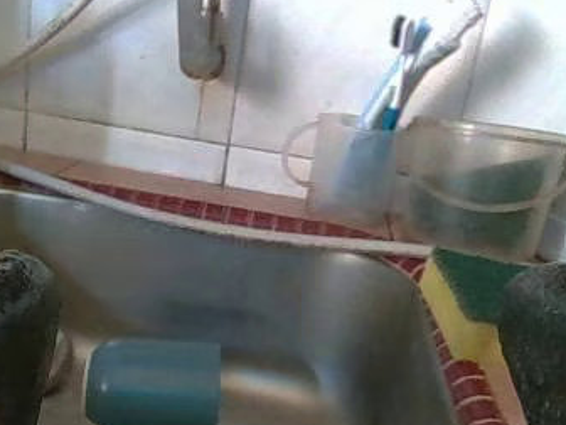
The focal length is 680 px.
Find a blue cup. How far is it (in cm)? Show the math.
Position in the image: (152, 388)
Opposite edges: (84, 390), (219, 396)
Size in the image = √((219 − 84)² + (396 − 390)²) = 135 px
True size ≈ 9.2 cm
Depth = focal length × true size / size in the image = 680 × 9.2 / 135 = 46.3 cm
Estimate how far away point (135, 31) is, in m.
0.580
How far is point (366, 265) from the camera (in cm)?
50.3
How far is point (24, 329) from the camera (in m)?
0.085
